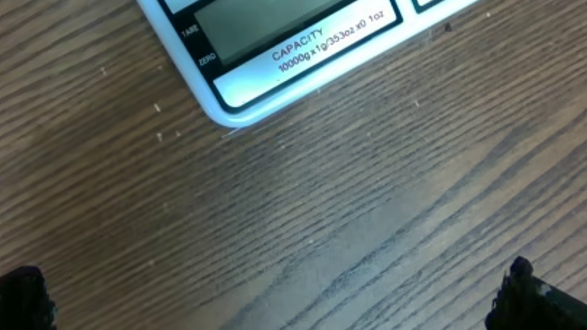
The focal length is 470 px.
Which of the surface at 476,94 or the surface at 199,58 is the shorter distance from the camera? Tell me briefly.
Closer: the surface at 199,58
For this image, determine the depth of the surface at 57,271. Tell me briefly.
Roughly 18.3 cm.
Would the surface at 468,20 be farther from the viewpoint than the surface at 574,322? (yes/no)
yes
